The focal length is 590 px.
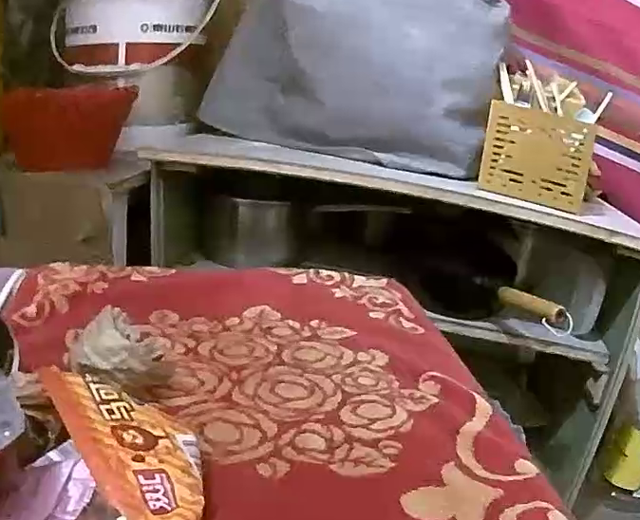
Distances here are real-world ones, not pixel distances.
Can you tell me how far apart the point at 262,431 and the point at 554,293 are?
0.71 metres

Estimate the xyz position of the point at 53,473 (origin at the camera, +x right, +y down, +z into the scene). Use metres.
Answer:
(-0.109, 0.083, 0.209)

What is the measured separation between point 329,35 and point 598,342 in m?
0.62

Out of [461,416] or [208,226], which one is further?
[208,226]

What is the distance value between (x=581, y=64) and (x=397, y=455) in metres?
0.98

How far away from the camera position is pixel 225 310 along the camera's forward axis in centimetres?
44.5

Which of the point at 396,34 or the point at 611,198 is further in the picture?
the point at 611,198

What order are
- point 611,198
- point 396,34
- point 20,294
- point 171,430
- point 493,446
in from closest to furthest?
point 171,430 < point 493,446 < point 20,294 < point 396,34 < point 611,198

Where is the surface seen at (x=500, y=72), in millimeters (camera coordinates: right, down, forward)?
(270, -292, 826)

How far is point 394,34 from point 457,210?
1.150 ft

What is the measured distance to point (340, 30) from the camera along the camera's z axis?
0.84 meters

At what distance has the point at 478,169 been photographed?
2.812ft

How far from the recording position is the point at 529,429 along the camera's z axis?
1021 mm

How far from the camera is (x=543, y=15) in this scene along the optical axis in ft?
3.25

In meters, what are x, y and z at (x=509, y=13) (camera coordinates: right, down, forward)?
(0.281, -0.381, 0.794)

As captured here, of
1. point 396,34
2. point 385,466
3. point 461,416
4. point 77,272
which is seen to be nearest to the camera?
point 385,466

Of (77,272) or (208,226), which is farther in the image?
(208,226)

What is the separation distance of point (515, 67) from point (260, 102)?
1.551 ft

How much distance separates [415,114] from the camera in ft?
2.75

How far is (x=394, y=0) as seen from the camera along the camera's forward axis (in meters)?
0.81

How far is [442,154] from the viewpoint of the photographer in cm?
84.8

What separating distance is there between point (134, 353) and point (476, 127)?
0.67 metres

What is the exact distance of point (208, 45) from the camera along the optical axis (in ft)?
3.47
